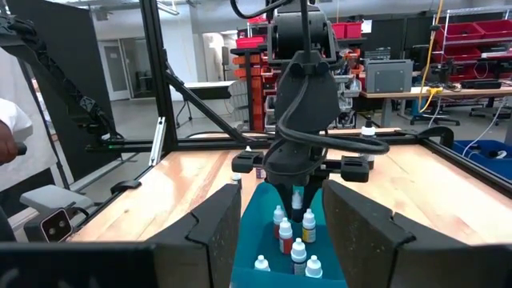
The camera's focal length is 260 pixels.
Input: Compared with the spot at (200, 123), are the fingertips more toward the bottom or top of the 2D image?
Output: The fingertips are closer to the bottom edge than the spot at (200, 123).
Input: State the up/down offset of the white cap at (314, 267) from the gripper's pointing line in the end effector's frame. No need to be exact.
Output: The white cap at (314, 267) is 160 millimeters down.
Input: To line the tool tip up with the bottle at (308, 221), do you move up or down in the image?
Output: Should be down.
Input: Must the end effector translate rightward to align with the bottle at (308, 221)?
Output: yes
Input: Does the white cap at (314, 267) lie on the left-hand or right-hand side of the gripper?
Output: Right, as far as I can tell.
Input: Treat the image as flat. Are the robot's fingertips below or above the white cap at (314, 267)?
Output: The robot's fingertips appear above the white cap at (314, 267) in the image.
